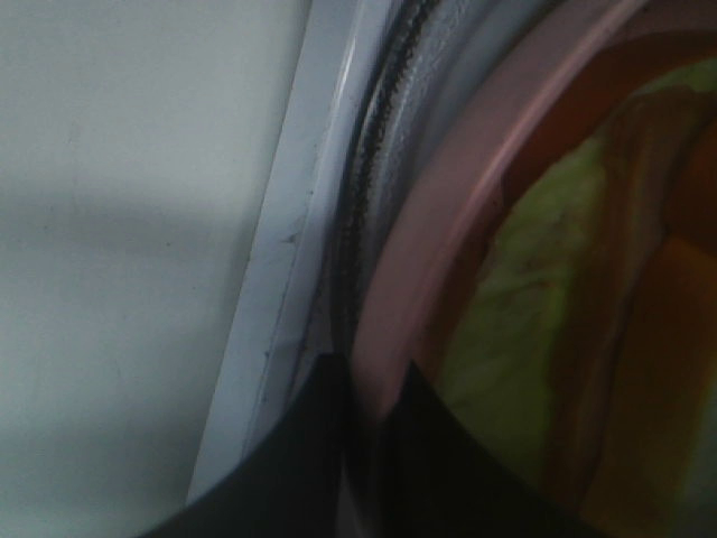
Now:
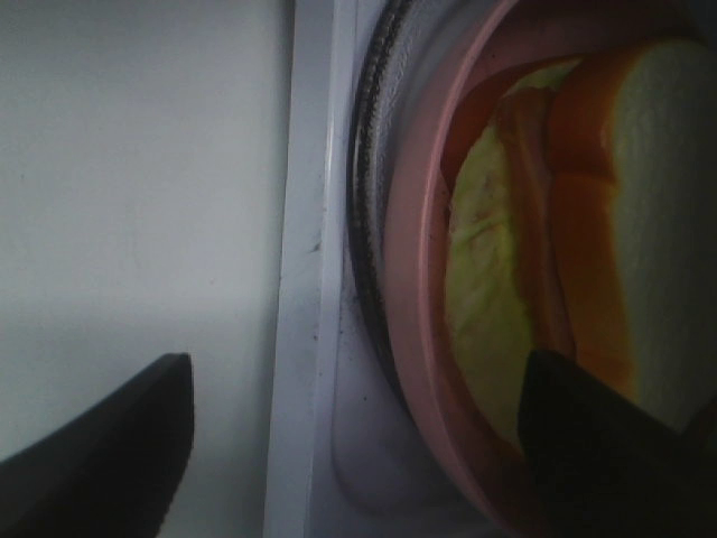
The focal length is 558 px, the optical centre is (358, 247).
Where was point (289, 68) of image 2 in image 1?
out of view
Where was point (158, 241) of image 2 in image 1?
[103, 184]
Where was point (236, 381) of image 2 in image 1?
[180, 367]
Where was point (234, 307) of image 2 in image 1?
[192, 280]
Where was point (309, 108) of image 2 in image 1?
[322, 48]
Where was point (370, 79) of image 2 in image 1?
[409, 23]
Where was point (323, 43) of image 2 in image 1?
out of view
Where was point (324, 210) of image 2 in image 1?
[310, 193]
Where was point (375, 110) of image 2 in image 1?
[407, 69]
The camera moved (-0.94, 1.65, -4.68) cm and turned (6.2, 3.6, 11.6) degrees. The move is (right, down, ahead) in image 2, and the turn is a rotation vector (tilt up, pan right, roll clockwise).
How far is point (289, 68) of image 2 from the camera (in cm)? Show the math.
In image 1: out of view, so can't triangulate
Depth by eye ~ 21.9 cm
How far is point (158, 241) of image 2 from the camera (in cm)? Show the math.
In image 1: (103, 184)
Lens distortion: small
Without the rotation = (103, 184) rotated by (-6.2, -3.6, -11.6) degrees = (58, 301)
Shift in x = 58 - 158 = -100 px
Pixels from centre = 58 - 358 = -300 px
Depth = (focal length * move right - pixels from centre * move ahead) / shift = (558 * (-0.94) - (-300) * (-4.68)) / (-100) = (-524.52 - 1404) / (-100) = -1928.52 / (-100) = 19.3 cm
